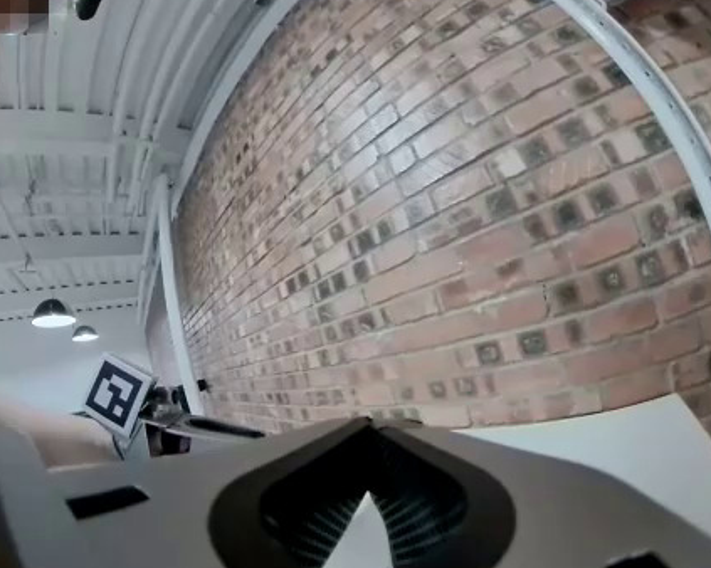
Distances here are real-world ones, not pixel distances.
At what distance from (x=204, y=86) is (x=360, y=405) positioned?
7.740 feet

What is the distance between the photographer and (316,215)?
0.708 metres

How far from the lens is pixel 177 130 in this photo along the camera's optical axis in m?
1.779

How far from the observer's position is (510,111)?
36.2 centimetres

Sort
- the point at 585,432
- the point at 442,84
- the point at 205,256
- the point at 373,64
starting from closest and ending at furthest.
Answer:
the point at 585,432 → the point at 442,84 → the point at 373,64 → the point at 205,256

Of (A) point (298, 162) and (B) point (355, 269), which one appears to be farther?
(A) point (298, 162)

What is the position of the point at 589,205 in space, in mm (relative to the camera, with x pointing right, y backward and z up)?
(361, -299, 127)

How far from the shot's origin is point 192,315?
1.703m

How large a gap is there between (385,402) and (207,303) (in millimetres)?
1285

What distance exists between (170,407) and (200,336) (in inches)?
63.58

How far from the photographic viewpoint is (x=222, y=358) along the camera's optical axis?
51.94 inches

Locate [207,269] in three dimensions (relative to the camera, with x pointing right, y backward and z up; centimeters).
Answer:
(-85.9, -137.0, 8.7)

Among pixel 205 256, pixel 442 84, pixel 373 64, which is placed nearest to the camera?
pixel 442 84

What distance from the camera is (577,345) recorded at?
1.049 feet

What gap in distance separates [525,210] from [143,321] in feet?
19.717

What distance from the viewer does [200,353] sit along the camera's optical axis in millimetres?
1641

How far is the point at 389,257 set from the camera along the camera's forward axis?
55.6cm

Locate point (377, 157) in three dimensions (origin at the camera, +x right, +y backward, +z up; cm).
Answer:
(4.9, -56.1, 29.8)

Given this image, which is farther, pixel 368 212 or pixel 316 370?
pixel 316 370

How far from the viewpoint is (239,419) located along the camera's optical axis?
1.267 m

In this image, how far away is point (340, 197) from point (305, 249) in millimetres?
196

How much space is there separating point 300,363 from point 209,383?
1240 mm

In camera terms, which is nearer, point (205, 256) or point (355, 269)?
point (355, 269)
